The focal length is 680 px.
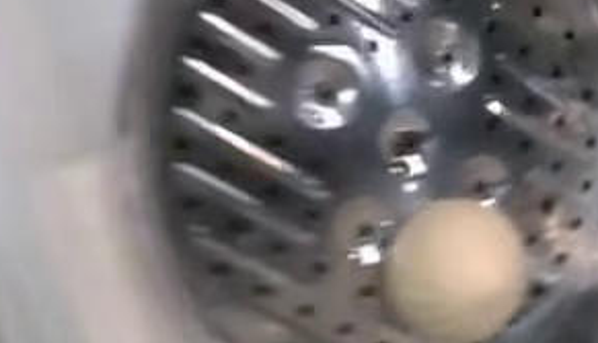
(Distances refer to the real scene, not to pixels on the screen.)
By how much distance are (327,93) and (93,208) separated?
134 millimetres

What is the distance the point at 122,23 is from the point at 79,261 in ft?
0.794

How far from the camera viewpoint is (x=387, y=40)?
13.90 inches

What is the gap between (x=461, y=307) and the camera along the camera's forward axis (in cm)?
31.5

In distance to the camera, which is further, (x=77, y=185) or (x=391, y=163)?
(x=391, y=163)

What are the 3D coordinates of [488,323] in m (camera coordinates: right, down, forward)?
(0.093, 0.074, 0.323)

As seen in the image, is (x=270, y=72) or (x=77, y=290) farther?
(x=270, y=72)

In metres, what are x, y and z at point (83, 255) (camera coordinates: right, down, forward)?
(-0.085, 0.034, 0.268)

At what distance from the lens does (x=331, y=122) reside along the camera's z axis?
34.4cm

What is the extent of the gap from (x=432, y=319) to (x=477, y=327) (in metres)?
0.023

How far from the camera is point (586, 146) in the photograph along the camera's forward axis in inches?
15.24

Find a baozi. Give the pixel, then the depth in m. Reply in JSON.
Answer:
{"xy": [457, 272], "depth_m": 0.317}

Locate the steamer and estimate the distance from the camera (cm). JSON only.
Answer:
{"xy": [253, 120], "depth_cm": 33.4}

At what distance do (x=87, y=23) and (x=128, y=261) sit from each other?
0.806 feet

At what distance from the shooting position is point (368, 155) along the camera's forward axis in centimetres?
34.9

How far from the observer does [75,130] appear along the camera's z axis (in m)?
0.459

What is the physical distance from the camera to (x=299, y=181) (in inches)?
13.42

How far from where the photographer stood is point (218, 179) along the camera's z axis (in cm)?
33.0
